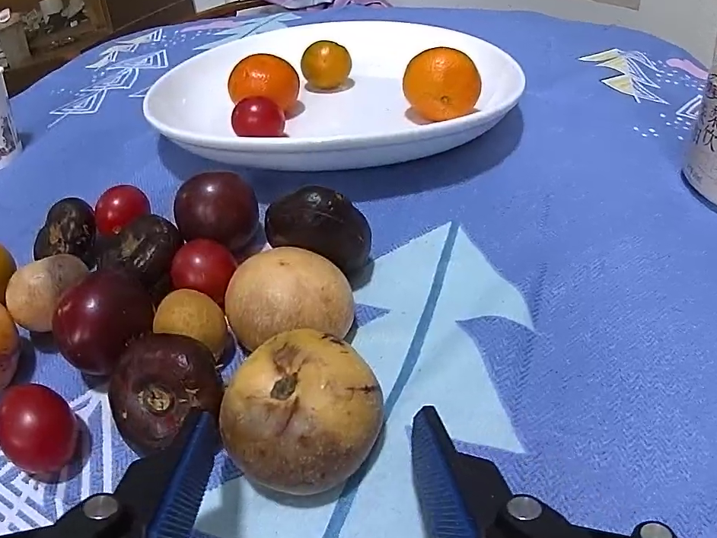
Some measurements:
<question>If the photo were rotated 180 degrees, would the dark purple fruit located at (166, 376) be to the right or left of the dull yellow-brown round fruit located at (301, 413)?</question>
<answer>right</answer>
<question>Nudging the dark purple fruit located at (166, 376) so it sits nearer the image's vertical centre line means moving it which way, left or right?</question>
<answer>right</answer>
